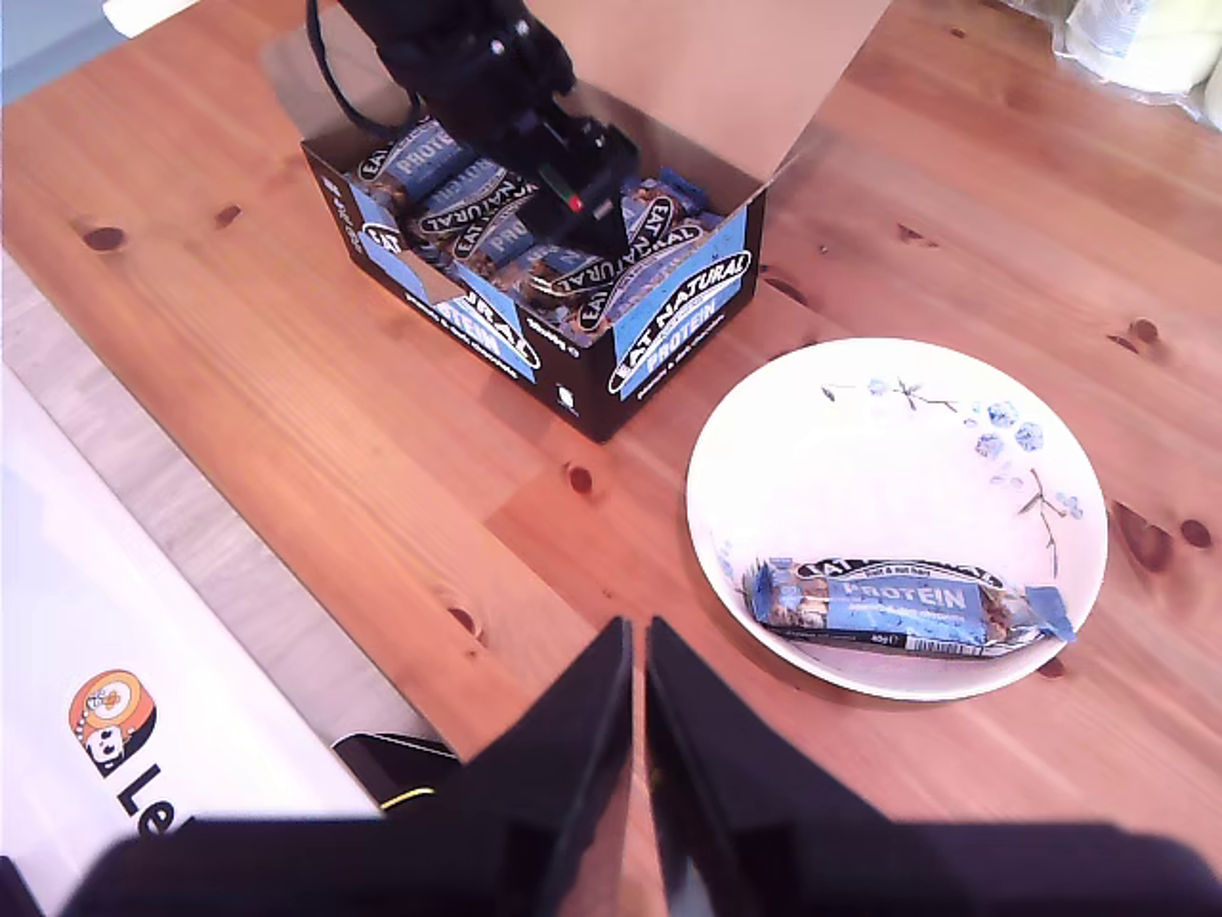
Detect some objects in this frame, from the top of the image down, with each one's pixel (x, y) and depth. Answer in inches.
- cardboard snack box: [720, 94], 18.6 in
- white floral plate: [867, 447], 18.2 in
- blue protein bar: [932, 608], 15.1 in

